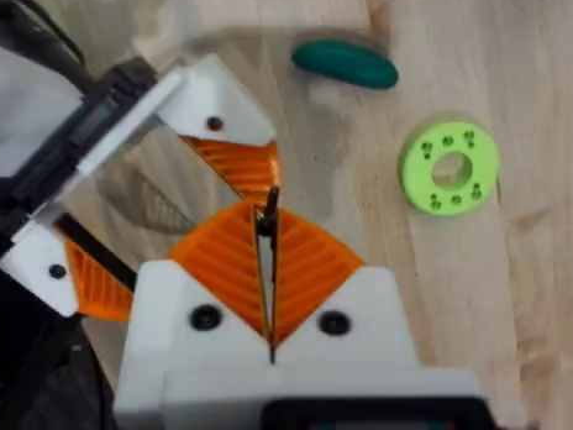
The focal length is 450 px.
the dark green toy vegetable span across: 1.2 inches
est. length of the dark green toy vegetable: 3.6 inches
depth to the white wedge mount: 9.1 inches
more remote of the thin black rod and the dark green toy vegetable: The dark green toy vegetable
